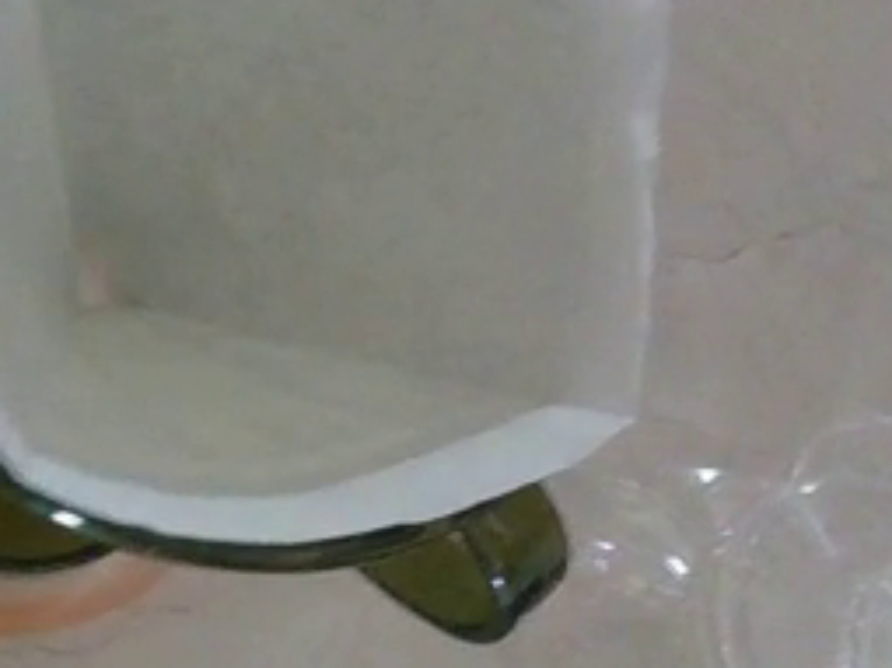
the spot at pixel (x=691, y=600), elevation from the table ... 0.000 m.
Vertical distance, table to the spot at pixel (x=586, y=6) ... 0.172 m.
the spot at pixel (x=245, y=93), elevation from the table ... 0.127 m.
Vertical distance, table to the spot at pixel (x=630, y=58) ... 0.175 m.
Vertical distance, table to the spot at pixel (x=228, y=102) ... 0.124 m.
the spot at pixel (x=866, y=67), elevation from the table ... 0.000 m.
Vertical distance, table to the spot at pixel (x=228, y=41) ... 0.132 m.
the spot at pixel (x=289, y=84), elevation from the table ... 0.133 m.
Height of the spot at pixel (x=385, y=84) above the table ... 0.145 m.
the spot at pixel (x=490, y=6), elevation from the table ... 0.162 m.
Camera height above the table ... 0.299 m.
